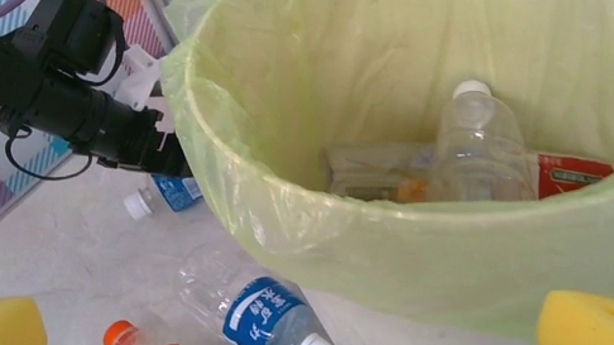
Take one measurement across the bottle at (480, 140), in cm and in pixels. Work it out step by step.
Physical size ~ 5.8 cm
Opposite edges: (437, 140), (522, 140)
Apparent size = 522 - 437 = 85 px
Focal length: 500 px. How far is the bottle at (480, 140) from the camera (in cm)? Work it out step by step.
Depth = focal length * physical size / apparent size = 500 * 5.8 / 85 = 34.1 cm
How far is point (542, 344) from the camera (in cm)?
9.3
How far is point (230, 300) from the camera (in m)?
0.491
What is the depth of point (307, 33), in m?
0.356
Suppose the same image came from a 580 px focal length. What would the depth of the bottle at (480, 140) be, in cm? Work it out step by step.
Depth = focal length * physical size / apparent size = 580 * 5.8 / 85 = 39.6 cm
